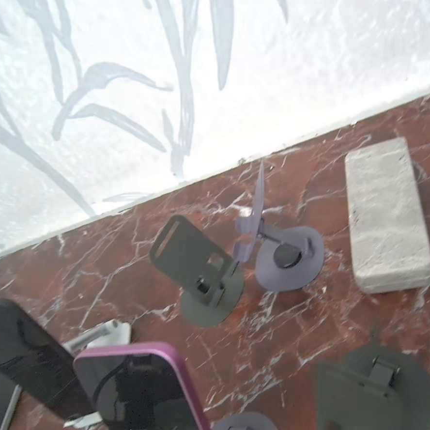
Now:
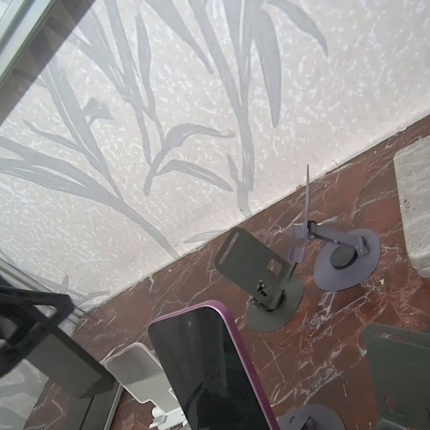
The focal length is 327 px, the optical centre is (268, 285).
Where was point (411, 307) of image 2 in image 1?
[350, 321]
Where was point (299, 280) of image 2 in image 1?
[240, 274]
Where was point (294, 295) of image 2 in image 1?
[234, 289]
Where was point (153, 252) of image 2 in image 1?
[63, 206]
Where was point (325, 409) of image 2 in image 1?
[262, 418]
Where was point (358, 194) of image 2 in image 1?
[304, 186]
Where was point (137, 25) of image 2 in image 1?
out of view
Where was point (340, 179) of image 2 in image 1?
[286, 164]
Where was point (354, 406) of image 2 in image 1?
[291, 417]
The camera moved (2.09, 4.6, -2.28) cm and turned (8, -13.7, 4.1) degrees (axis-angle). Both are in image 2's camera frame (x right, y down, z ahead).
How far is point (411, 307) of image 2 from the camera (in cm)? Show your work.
Same point in image 1: (350, 321)
Lens distortion: small
Corrected for the turn = (350, 321) rotated by (-8, 13.7, -4.1) degrees = (448, 365)
Disparity in y = 365 − 307 = 58 px
Pixels from centre = 365 − 285 = 80 px
Depth = (focal length × move down − pixels from centre × move ahead) ÷ disparity = (327 × 4.6 − 80 × (-2.28)) ÷ 58 = (1504.2 − (-182.4)) ÷ 58 = 1686.6 ÷ 58 = 29.1 cm
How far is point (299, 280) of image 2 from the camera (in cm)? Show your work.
Same point in image 1: (240, 274)
Lens distortion: small
Corrected for the turn = (240, 274) rotated by (-8, 13.7, -4.1) degrees = (320, 319)
Disparity in y = 319 − 280 = 39 px
Pixels from centre = 319 − 285 = 34 px
Depth = (focal length × move down − pixels from centre × move ahead) ÷ disparity = (327 × 4.6 − 34 × (-2.28)) ÷ 39 = (1504.2 − (-77.52)) ÷ 39 = 1581.72 ÷ 39 = 40.6 cm
